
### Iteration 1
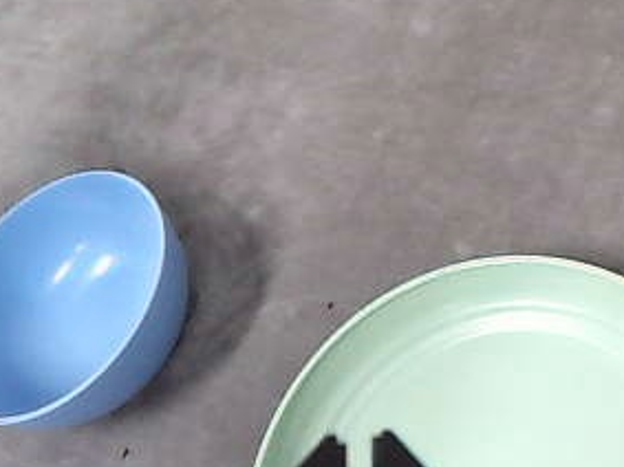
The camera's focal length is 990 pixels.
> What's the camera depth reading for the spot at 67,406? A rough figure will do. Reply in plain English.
Looks like 17in.

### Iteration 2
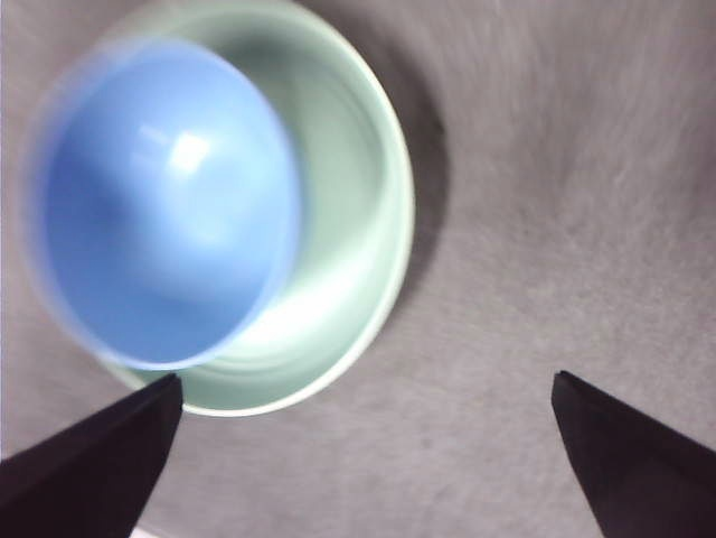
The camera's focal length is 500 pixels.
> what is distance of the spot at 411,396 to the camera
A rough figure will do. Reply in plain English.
About 10in.

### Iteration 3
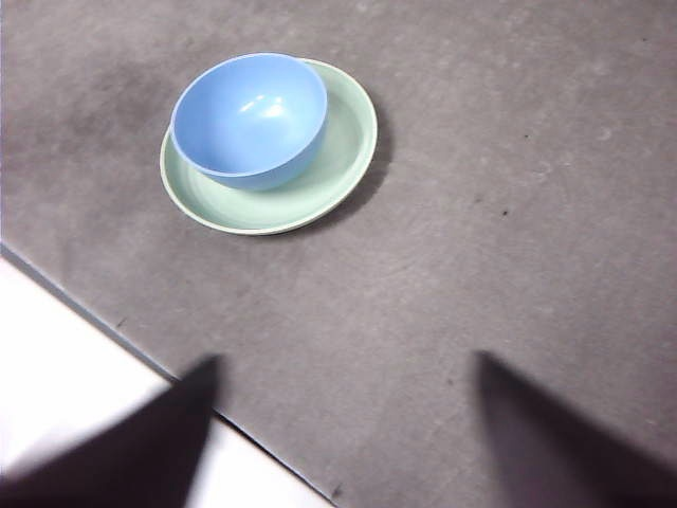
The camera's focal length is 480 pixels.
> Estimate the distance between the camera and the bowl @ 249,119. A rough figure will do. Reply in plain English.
Around 18in.
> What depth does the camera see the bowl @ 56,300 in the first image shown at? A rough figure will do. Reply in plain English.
The depth is 21in.
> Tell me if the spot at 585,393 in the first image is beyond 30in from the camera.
no
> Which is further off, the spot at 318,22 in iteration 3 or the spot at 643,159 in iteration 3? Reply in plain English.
The spot at 318,22 in iteration 3 is deeper.
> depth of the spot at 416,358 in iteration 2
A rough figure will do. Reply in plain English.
Roughly 9in from the viewpoint.
